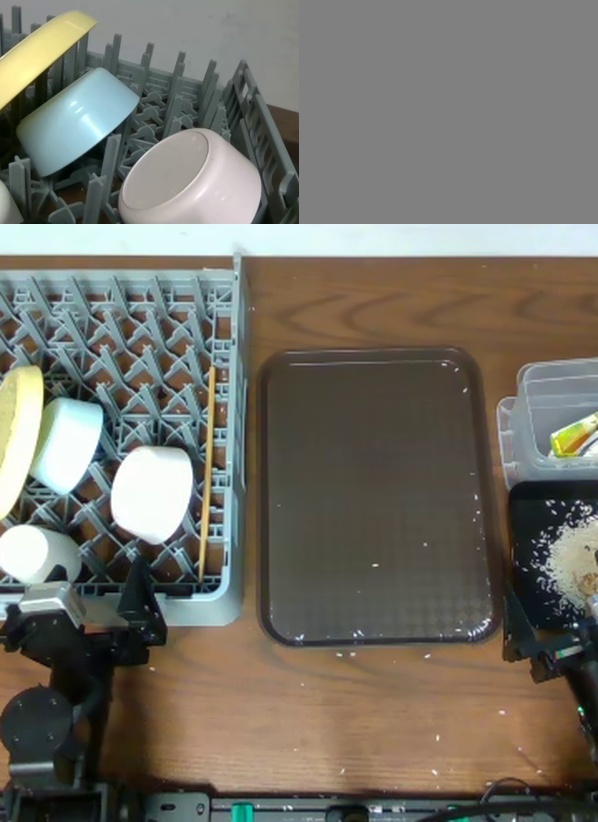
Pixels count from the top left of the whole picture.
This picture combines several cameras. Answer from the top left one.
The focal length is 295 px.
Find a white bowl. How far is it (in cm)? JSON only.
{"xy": [192, 194], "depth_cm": 19.1}
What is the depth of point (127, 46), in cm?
57.8
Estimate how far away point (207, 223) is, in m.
0.19
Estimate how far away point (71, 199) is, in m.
0.29
